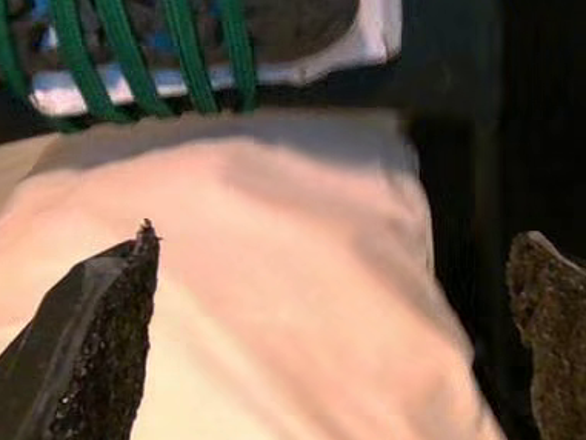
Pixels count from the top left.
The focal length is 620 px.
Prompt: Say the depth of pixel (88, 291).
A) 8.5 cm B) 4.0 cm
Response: A

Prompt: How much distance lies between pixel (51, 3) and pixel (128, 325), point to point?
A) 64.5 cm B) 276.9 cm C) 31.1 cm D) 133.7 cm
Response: C

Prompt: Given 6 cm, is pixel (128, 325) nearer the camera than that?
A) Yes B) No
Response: B

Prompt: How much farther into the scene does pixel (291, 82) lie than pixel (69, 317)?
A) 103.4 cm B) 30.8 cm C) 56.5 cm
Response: B

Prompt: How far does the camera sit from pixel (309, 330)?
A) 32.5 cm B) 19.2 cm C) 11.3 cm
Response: A

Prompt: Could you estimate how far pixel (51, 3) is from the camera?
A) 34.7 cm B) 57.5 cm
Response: A

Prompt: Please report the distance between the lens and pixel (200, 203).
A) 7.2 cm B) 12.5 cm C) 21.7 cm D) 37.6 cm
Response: D

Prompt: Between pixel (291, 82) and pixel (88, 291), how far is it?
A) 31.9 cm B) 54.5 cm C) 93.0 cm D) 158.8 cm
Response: A

